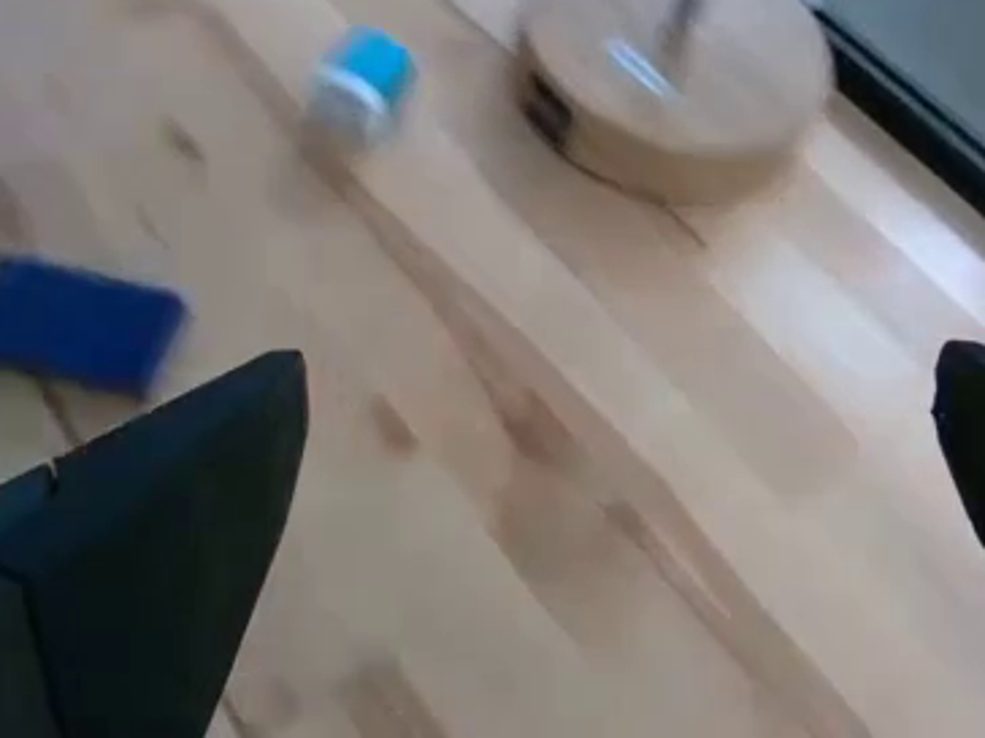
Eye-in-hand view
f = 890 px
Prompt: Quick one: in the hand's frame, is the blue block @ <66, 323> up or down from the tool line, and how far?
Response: Down: 6.3 cm.

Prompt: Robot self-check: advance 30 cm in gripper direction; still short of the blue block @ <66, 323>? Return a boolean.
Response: False

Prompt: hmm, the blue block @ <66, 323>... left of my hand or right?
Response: Left.

